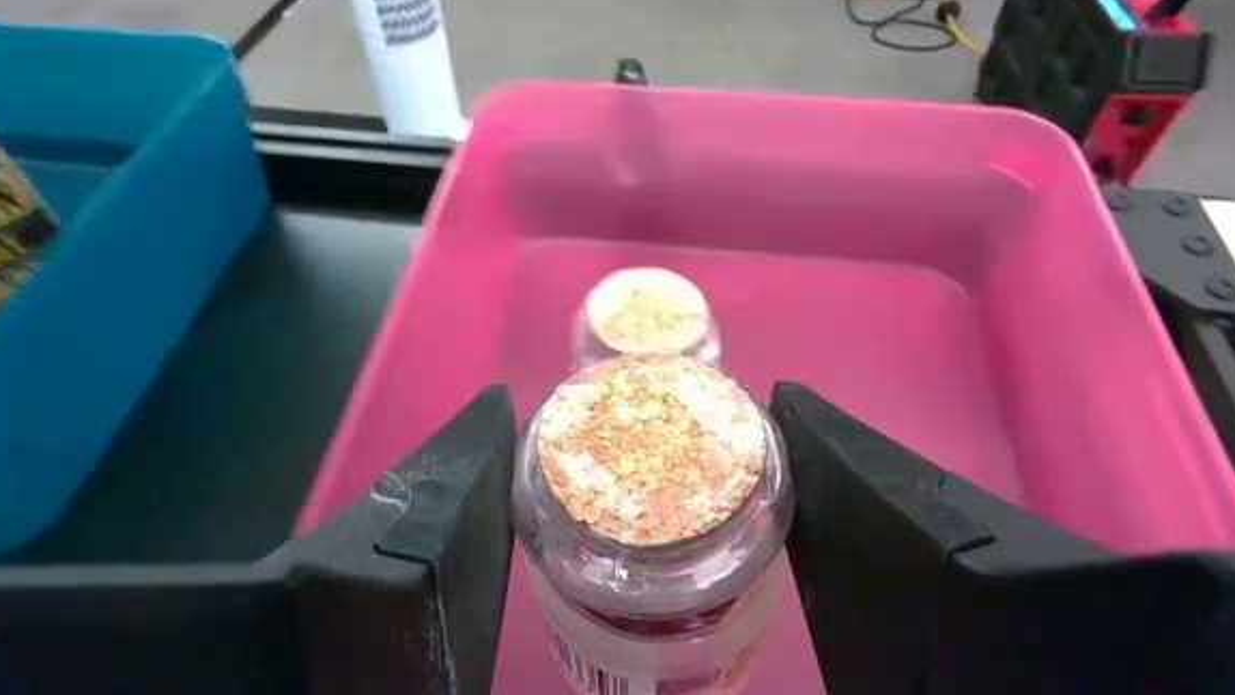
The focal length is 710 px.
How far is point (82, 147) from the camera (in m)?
0.318
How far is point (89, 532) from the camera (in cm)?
21.0
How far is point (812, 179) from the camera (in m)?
0.240
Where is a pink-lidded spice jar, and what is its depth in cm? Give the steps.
Location: (653, 491)
Opposite edges: (515, 525), (788, 525)
Size in the image = 788 - 515 = 273 px
Real size ≈ 3.4 cm
Distance from the camera = focal length * real size / size in the image = 710 * 3.4 / 273 = 8.8 cm
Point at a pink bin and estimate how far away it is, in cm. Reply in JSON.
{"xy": [887, 231], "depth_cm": 25.2}
